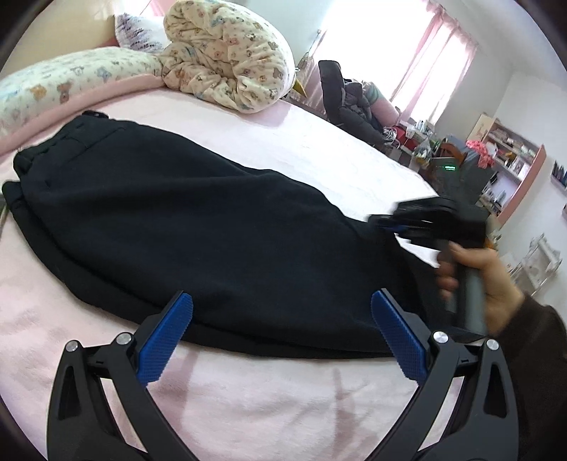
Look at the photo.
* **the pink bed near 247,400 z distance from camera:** 10.3cm
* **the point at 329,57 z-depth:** 168.0cm
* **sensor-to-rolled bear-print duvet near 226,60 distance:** 48.4cm
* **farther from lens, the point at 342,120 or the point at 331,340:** The point at 342,120
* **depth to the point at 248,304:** 14.7cm
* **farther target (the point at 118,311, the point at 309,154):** The point at 309,154
